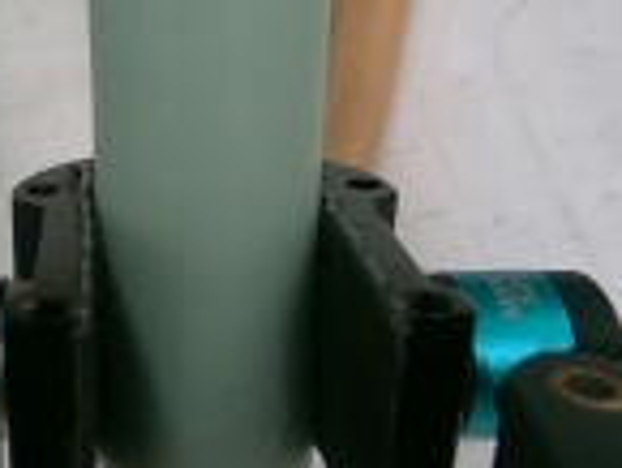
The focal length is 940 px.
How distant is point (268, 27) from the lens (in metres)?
0.08

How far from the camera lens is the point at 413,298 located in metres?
0.08

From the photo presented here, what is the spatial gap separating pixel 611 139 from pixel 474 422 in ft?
0.71

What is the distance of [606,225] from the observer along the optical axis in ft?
0.88

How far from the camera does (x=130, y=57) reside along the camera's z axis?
0.271 feet

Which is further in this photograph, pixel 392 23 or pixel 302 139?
pixel 392 23

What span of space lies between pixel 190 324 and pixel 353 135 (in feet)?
0.55

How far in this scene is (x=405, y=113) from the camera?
27.4 centimetres

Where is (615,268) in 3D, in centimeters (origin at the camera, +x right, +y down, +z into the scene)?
(7.6, 0.9, 26.4)

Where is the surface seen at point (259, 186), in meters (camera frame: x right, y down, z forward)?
(-0.005, -0.004, 0.087)

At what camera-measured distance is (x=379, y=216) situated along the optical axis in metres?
0.09

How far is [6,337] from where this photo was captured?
0.07 metres

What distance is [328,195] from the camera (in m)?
0.10

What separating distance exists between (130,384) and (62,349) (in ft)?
0.07

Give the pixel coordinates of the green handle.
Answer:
(208, 15)

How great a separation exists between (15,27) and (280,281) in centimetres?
20.6

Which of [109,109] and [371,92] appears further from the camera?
[371,92]
